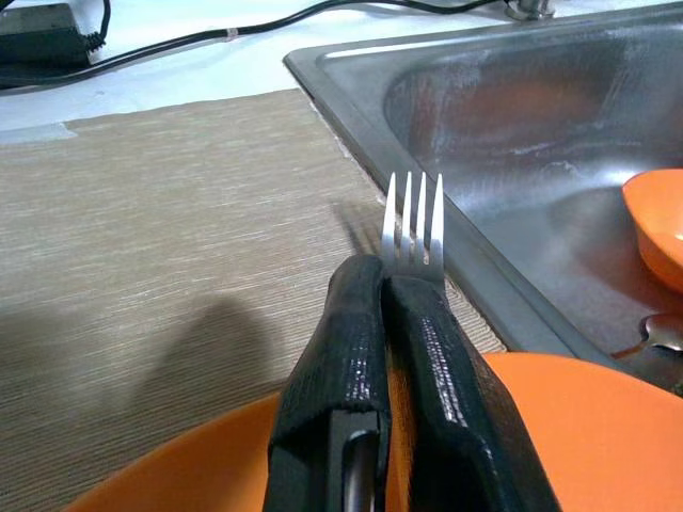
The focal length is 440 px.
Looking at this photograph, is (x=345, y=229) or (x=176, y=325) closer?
(x=176, y=325)

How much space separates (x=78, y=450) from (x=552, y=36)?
473 millimetres

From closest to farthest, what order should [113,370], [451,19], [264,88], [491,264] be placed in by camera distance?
[113,370]
[491,264]
[264,88]
[451,19]

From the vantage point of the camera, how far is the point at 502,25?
0.405m

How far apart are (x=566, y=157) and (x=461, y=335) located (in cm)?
51.0

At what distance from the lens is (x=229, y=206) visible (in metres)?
0.213

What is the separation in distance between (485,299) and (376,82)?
204mm

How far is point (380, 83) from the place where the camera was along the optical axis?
31.9 centimetres

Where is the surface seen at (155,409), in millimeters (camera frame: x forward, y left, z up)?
(144, 63, -49)

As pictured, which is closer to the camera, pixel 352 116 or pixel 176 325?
pixel 176 325

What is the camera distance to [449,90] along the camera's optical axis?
38.3 cm

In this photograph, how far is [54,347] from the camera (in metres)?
0.157

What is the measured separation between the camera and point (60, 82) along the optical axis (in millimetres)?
291

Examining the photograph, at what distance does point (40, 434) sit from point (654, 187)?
1.831 feet

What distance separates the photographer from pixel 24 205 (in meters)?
0.209

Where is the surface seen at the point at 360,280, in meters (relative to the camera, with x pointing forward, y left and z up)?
(0.091, -0.003, -0.004)

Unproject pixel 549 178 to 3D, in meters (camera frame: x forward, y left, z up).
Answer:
(0.504, -0.236, 0.096)

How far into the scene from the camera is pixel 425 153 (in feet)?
1.357

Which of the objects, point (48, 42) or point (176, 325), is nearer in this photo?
point (176, 325)

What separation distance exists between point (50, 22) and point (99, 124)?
0.091 metres

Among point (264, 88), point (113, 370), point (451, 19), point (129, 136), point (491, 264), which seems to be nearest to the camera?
point (113, 370)

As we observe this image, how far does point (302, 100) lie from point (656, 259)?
363mm

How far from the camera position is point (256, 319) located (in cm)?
16.8
